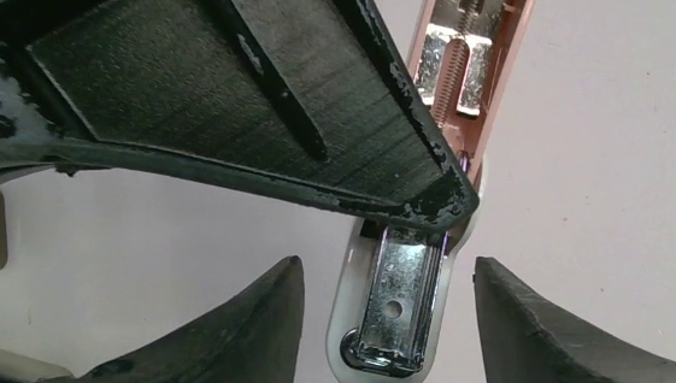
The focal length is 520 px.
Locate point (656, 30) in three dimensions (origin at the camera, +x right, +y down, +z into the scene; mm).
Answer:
(142, -72, 220)

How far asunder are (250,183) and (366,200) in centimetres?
2.4

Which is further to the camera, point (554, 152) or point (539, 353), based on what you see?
point (554, 152)

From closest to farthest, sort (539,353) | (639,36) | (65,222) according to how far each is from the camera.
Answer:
1. (539,353)
2. (639,36)
3. (65,222)

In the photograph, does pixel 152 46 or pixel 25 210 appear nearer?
pixel 152 46

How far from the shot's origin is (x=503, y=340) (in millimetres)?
106

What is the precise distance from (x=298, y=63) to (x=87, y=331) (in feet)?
1.162

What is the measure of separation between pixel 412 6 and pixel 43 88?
0.214 meters

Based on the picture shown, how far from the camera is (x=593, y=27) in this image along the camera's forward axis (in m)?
0.232

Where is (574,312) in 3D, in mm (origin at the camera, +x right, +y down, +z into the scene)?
(114, 58, 237)

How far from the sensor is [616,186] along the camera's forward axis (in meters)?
0.228

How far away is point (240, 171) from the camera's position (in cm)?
10.3

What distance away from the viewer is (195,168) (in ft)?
0.328

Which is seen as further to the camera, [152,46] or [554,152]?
[554,152]

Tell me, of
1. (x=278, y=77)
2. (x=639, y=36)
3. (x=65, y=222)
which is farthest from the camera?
(x=65, y=222)

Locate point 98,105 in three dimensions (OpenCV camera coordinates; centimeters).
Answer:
(-4.1, -1.5, 9.6)

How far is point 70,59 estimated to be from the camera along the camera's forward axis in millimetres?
95

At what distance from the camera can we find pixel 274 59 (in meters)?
0.099

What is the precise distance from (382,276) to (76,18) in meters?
0.078

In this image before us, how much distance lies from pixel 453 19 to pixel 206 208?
25.2cm

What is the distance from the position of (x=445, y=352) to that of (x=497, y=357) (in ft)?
0.538

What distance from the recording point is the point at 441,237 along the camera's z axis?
0.116 m

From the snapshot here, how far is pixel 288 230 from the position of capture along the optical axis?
30.8 centimetres
